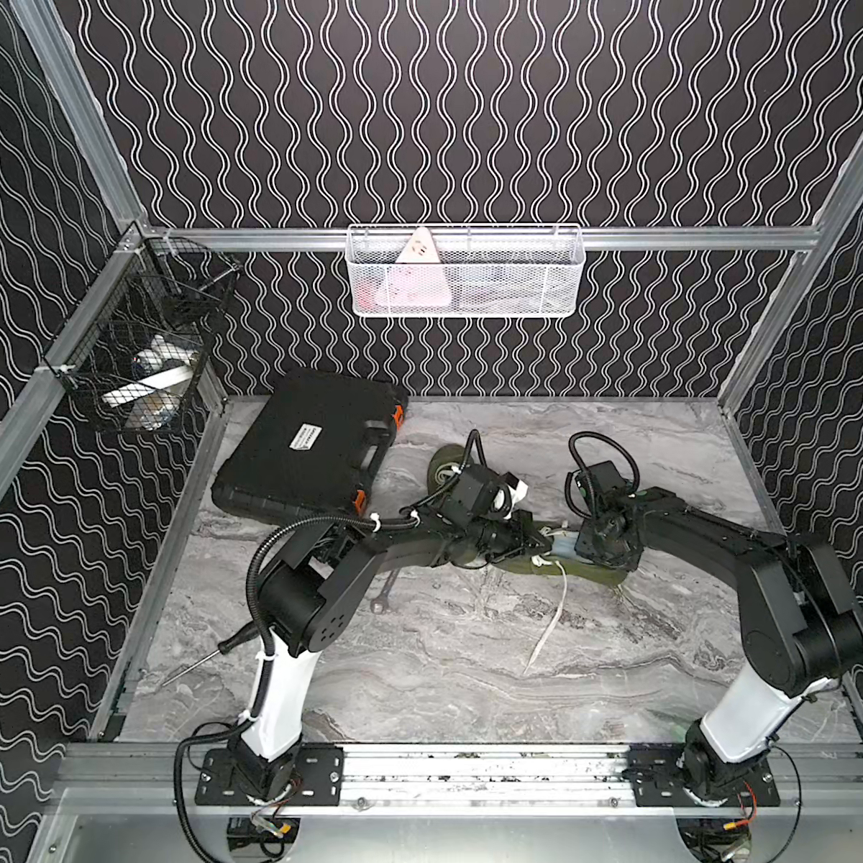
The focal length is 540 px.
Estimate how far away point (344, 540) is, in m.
0.59
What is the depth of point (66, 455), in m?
0.78
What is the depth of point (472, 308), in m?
0.93
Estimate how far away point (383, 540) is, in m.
0.59
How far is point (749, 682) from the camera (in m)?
0.56
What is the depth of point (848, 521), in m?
0.88
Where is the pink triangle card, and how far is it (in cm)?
(417, 278), 88.1 cm
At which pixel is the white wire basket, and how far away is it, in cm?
(395, 270), 91.1 cm
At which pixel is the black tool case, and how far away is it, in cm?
(306, 422), 108.9 cm
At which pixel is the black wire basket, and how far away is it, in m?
(134, 359), 0.855 m
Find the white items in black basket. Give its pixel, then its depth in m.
(160, 374), 0.761 m
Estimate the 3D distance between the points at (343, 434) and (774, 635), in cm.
80.9
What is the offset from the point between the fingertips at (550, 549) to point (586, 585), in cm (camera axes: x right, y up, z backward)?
7.1, -7.0, -3.7
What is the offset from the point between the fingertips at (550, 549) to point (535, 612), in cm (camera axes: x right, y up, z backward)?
-2.5, -10.9, -0.4
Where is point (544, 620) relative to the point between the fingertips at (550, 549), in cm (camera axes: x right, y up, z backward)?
-1.1, -11.9, 0.9
